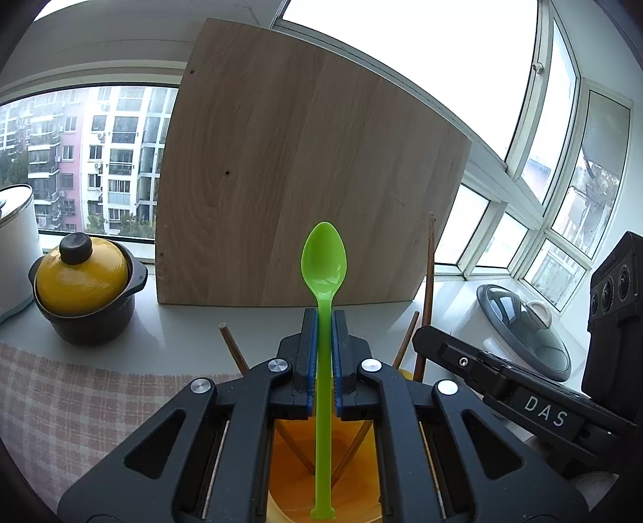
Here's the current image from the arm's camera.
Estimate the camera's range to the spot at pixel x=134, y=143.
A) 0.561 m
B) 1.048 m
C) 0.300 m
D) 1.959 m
C)
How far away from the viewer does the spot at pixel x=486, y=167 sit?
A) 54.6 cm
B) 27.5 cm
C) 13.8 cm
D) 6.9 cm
A)
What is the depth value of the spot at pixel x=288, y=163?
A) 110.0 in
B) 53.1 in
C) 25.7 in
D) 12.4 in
D)
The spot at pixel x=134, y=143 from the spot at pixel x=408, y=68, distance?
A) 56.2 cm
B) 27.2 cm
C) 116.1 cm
A)
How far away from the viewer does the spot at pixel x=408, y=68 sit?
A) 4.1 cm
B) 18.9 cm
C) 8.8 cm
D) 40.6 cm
D)
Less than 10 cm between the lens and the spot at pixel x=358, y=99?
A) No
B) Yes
A)
